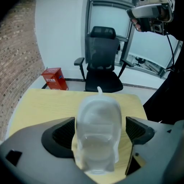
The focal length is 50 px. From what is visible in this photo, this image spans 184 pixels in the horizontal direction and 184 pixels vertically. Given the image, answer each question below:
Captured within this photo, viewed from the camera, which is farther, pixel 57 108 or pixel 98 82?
pixel 98 82

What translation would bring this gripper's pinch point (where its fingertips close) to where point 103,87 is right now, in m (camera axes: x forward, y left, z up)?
(0.546, -0.110, 0.112)

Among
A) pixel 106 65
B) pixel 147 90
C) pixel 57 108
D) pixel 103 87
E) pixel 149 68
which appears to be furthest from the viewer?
pixel 147 90

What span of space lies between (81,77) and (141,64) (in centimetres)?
163.2

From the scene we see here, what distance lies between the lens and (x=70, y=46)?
0.816 metres

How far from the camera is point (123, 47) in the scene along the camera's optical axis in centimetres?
83.3

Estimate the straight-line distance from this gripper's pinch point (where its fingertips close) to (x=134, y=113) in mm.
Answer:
108

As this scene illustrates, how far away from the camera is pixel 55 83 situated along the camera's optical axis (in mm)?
915

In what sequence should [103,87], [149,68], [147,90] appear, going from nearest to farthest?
[103,87]
[149,68]
[147,90]

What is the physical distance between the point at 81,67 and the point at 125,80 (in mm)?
1156

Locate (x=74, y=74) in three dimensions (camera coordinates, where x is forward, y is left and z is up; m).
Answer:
(1.294, 0.442, 0.430)

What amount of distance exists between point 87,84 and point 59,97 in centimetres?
51.1

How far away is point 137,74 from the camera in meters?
1.061

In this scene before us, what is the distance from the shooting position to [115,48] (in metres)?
0.586

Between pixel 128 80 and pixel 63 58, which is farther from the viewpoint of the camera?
pixel 128 80

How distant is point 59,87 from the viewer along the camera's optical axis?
992 millimetres

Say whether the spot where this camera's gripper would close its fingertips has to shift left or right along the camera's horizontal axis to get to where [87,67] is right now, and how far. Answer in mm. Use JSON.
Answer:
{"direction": "left", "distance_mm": 114}

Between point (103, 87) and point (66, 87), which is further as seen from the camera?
point (66, 87)

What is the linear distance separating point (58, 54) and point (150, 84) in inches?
101.92

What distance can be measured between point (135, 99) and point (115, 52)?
2.654ft

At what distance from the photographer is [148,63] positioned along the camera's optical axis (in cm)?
88.2

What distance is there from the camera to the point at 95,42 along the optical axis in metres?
0.605

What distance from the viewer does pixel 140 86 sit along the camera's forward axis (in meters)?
1.202

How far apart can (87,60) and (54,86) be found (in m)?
0.866

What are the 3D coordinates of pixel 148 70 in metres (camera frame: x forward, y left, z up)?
(0.998, -1.617, 0.640)

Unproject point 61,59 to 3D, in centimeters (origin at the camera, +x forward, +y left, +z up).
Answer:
(103.9, 69.5, 69.7)
